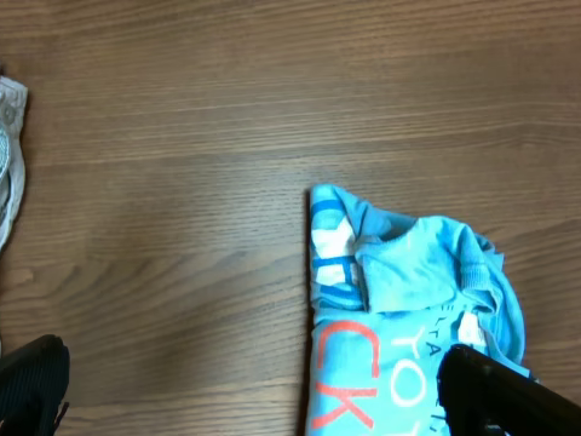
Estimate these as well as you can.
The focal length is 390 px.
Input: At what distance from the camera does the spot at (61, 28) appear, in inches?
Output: 13.4 inches
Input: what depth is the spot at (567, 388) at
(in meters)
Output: 0.411 meters
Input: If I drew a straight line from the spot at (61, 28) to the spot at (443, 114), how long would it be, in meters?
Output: 0.374 meters
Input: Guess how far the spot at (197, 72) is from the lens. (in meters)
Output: 0.362 meters
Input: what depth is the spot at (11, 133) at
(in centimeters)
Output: 29.4 centimeters
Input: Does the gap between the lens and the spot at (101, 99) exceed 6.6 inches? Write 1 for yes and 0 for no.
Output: 1
